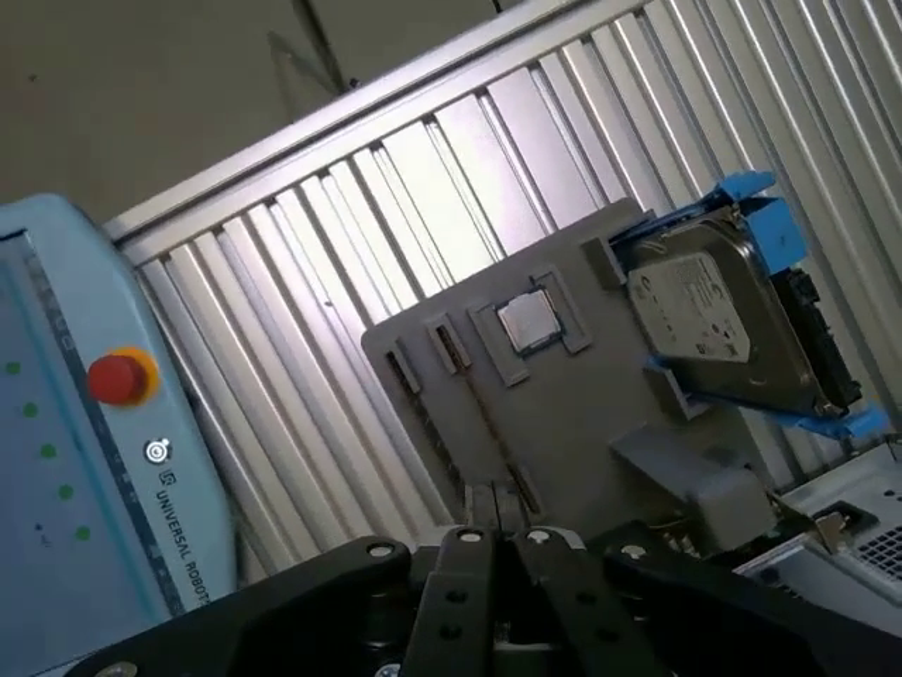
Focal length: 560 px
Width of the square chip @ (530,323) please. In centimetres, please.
3.4 centimetres
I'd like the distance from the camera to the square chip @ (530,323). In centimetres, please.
35.9 centimetres
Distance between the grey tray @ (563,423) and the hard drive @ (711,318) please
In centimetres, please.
13.0 centimetres
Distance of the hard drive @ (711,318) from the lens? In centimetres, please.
27.7 centimetres
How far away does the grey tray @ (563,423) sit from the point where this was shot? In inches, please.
14.7 inches
